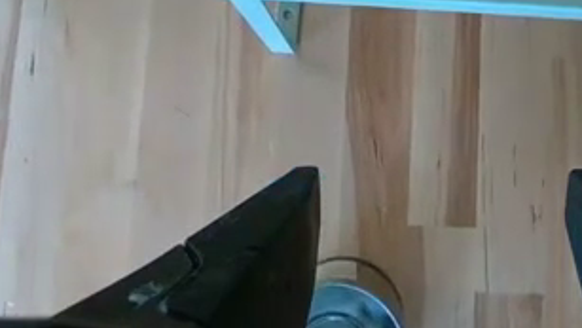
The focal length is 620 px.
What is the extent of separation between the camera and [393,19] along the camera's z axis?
1.323 ft

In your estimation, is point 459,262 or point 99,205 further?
point 99,205

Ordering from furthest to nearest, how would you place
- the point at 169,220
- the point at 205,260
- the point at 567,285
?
the point at 169,220 > the point at 567,285 > the point at 205,260

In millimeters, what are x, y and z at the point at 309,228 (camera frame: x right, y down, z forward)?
(3, 10, 99)

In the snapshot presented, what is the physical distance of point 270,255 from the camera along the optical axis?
0.079 m

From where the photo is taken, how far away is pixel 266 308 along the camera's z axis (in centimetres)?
8.0

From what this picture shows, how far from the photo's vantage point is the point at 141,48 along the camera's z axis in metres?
0.428

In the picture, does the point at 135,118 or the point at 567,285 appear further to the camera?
the point at 135,118

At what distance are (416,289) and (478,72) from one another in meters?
0.147

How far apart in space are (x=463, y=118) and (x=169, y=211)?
0.662ft

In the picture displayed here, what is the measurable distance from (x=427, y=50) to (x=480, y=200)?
105mm

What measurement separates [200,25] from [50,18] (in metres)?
0.102

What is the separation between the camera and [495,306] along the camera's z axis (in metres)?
0.388

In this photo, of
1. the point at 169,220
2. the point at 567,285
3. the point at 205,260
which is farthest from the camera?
the point at 169,220

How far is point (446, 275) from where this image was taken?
0.393 meters

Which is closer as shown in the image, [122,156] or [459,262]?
[459,262]

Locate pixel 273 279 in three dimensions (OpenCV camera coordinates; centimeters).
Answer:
(-0.2, 1.5, 8.2)

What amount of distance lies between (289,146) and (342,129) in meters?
0.037

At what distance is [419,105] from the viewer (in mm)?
399

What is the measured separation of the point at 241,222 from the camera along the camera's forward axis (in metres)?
0.087

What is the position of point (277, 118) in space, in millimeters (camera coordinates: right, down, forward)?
(-8, -31, 413)

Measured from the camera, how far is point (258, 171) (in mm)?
414
